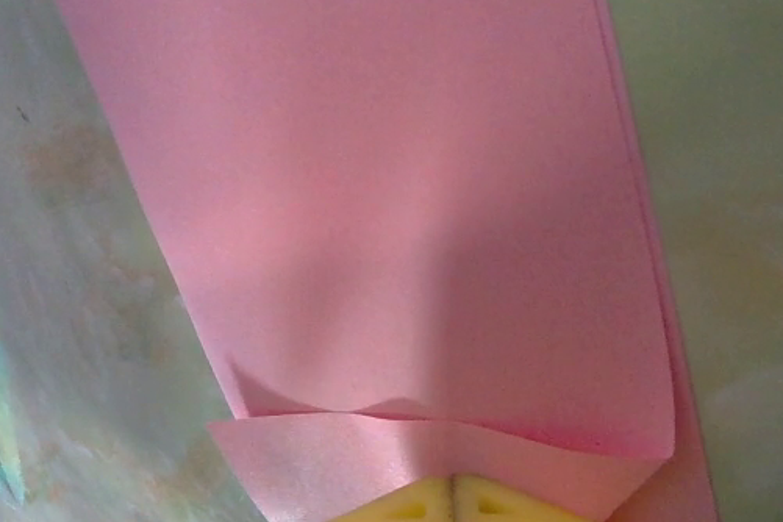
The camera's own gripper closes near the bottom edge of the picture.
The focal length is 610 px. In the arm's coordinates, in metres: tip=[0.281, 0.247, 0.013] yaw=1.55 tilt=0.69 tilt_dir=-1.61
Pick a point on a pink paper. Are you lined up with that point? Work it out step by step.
Pink paper: at (360, 89)
Spot straight below the gripper: (462, 496)
Error right in the picture ~ -0.013 m
Error up in the picture ~ 0.061 m
Picture right, in the arm's axes = (cos(yaw), sin(yaw)) = (cos(1.55), sin(1.55)) = (0.021, 1.000)
Picture up, in the arm's axes = (-sin(yaw), cos(yaw)) = (-1.000, 0.021)
Move = error right * picture right + error up * picture up = -0.013 * (0.021, 1.000) + 0.061 * (-1.000, 0.021) = (-0.061, -0.012) m
Goal = tip + move = (0.281, 0.247) + (-0.061, -0.012) = (0.220, 0.235) m
Distance to move = sqrt((-0.061)**2 + (-0.012)**2) = 0.062 m
Lined up (within 0.02 m)? 0.062 >= 0.02, so no
